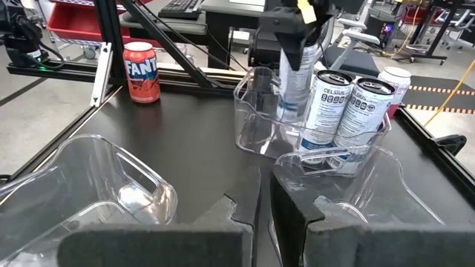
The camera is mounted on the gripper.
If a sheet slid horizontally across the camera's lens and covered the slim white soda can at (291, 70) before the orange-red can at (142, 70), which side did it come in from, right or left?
right
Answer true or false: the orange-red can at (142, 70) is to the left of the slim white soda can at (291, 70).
true
